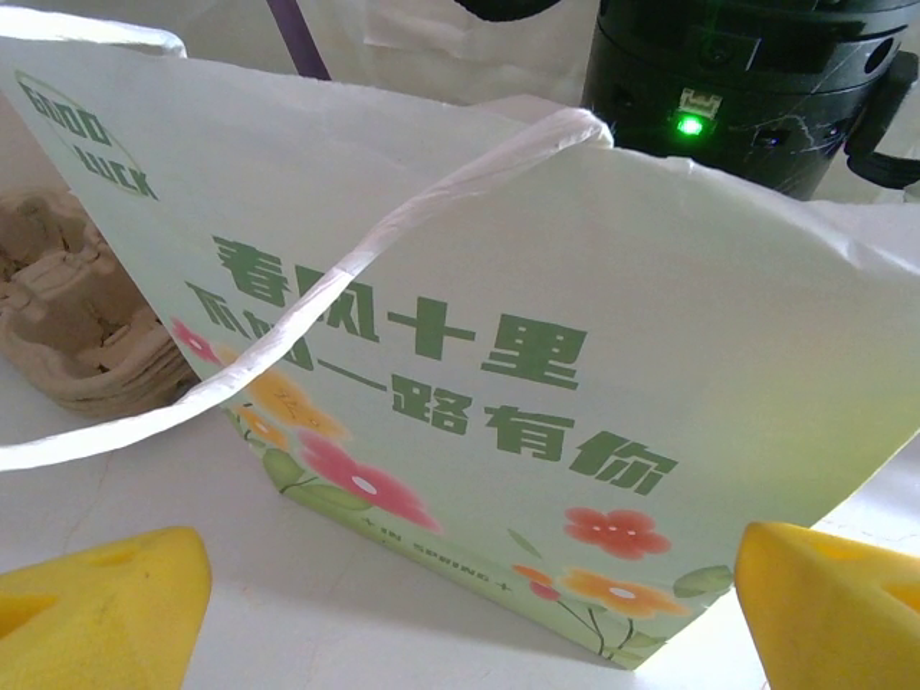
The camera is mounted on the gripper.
Q1. Hit the pulp cup carrier near (72,318) from its right side, as seen in the image: would it move toward the picture's middle?
A1. no

Q2. For someone facing the lens head-on, which arm, right or left, would have to reach across their body to touch the pulp cup carrier near (72,318)?
A2. left

